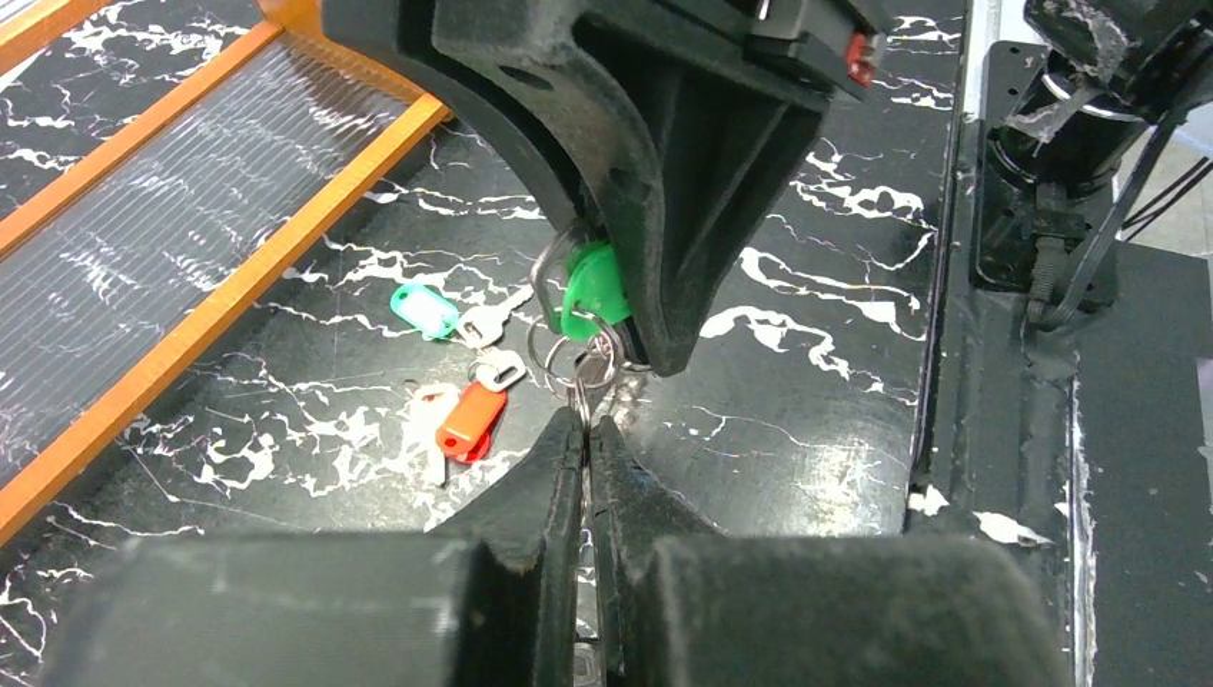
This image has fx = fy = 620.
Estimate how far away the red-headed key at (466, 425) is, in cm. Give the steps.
Physical span ≈ 4.0 cm
Endpoints: (446, 455), (490, 391)
Span in the image = sqrt((490 - 446)^2 + (455 - 391)^2) = 78 px
Depth = focal length * physical span / span in the image = 620 * 4.0 / 78 = 31.8 cm
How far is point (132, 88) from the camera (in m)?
0.479
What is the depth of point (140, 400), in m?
0.323
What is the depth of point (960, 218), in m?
0.359
